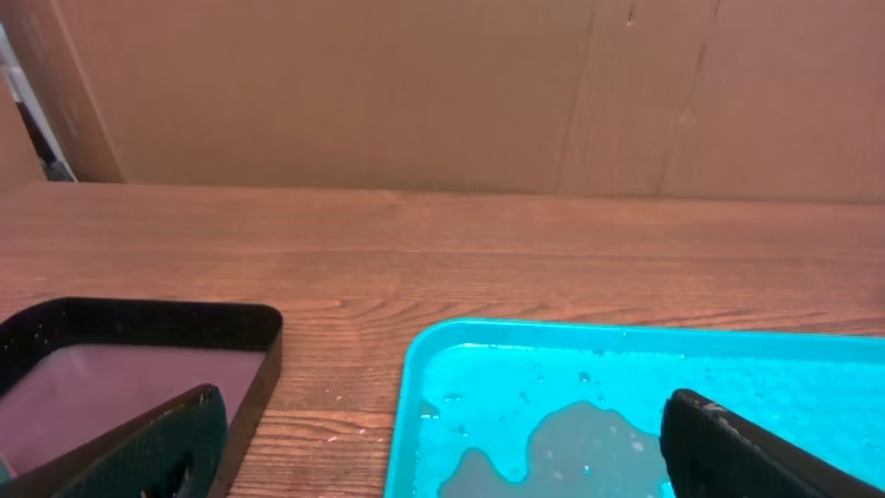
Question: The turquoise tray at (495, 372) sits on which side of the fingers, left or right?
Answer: That's right.

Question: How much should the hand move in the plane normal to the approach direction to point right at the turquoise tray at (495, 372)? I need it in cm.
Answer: Move 3.8 centimeters right and 15.0 centimeters down.

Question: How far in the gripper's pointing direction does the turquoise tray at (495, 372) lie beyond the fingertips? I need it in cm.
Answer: 18.2 centimeters forward.

